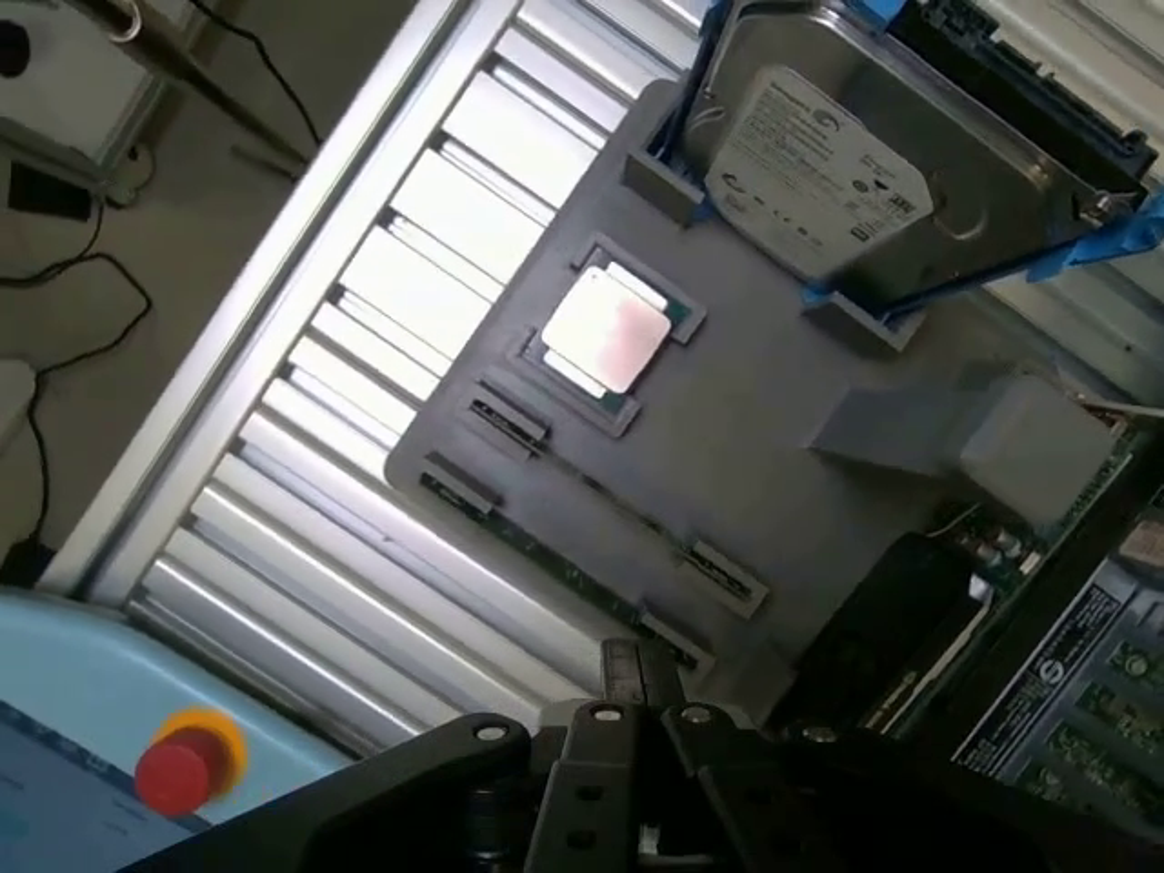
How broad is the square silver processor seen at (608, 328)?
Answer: 4.2 centimetres
